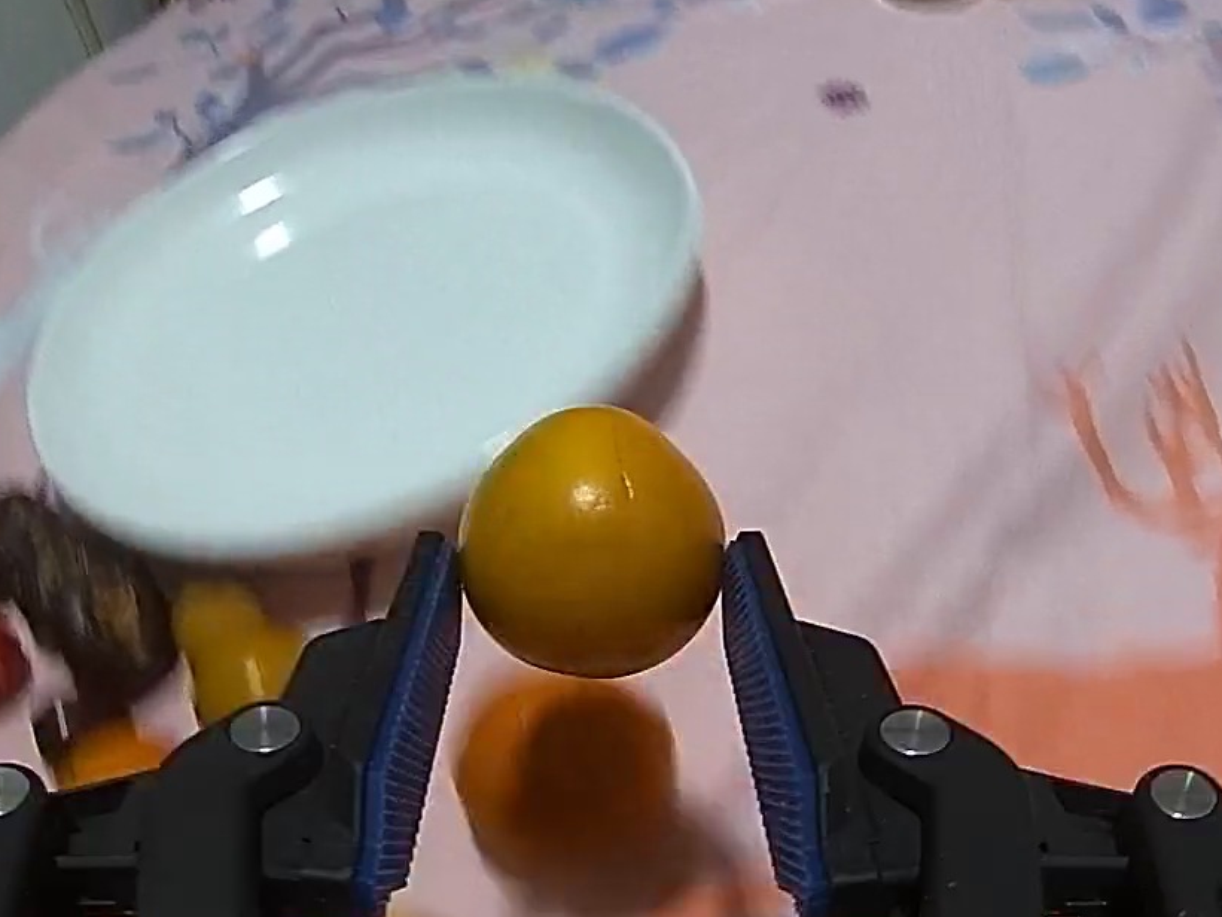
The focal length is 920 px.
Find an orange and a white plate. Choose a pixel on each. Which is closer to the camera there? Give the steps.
Orange: at (591, 532), depth ≈ 10.6 cm
White plate: at (310, 337), depth ≈ 33.5 cm
Depths: 10.6 < 33.5
Answer: orange
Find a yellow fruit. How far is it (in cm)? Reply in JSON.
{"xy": [244, 666], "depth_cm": 19.8}
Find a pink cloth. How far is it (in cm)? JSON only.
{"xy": [1005, 243], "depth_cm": 31.6}
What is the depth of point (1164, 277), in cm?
28.0
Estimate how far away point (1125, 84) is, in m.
0.39
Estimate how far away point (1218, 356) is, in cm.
25.2
